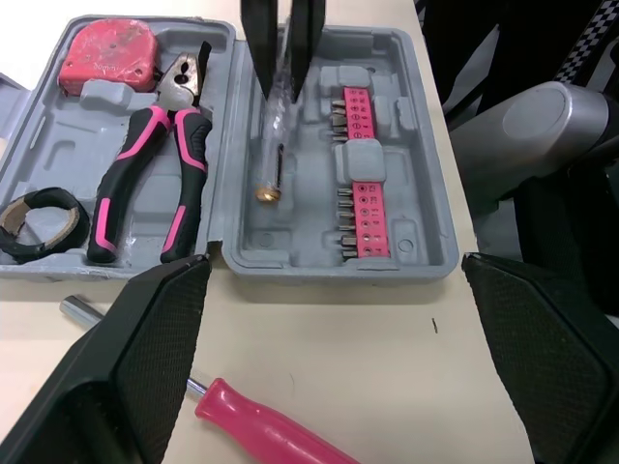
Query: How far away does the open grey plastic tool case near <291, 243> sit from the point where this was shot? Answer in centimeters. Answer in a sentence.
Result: Measured from the camera, the open grey plastic tool case near <291, 243> is 19.6 centimeters away.
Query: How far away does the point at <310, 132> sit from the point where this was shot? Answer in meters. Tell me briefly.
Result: The depth of the point at <310, 132> is 0.231 meters.
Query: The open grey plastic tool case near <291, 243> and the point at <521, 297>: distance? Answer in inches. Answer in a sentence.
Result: The 3D distance between the open grey plastic tool case near <291, 243> and the point at <521, 297> comes to 5.2 inches.
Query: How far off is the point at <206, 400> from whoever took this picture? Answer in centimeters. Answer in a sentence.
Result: The z-distance from the camera to the point at <206, 400> is 16.4 centimeters.
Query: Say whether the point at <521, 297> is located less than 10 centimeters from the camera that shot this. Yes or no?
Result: yes
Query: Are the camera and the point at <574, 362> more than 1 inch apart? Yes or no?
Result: yes
